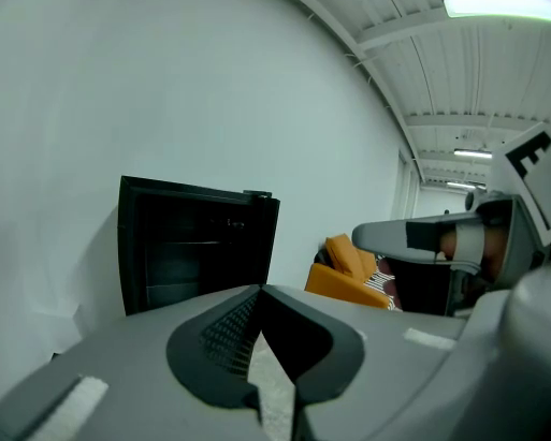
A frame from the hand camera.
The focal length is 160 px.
<question>How far from the camera would you say pixel x=231, y=131 is? A rough figure will do. Tell me briefly.</question>
<answer>741 mm, roughly.</answer>
<question>How much farther from the camera is pixel x=314, y=109 than pixel x=391, y=241? A rough figure will do. Tell me briefly.</question>
<answer>944 mm.</answer>
<question>Please tell me whether pixel x=302, y=283 or pixel x=261, y=168 is farther from the camera. Tell me briefly.</question>
<answer>Pixel x=302, y=283 is farther.</answer>
<question>Calculate the distance from pixel x=261, y=168 to pixel x=302, y=283. A rough figure will do. Tell me briefly.</question>
<answer>Around 1045 mm, point to point.</answer>
<question>Distance of pixel x=306, y=270 from the lens? A rough figure will do. Tell me briefly.</question>
<answer>About 1390 mm.</answer>
<question>In three-dimensional space, how far apart are pixel x=220, y=105 and pixel x=231, y=131? A rough figure will do. Tell me briefly.</question>
<answer>Around 144 mm.</answer>
<question>Pixel x=306, y=270 to pixel x=391, y=241, how far? A rough figure will do. Tell me briefly.</question>
<answer>Somewhere around 1355 mm.</answer>
<question>What is the distance between the camera and pixel x=220, y=105? A rough figure will do. Tell me briefly.</question>
<answer>Maybe 670 mm.</answer>
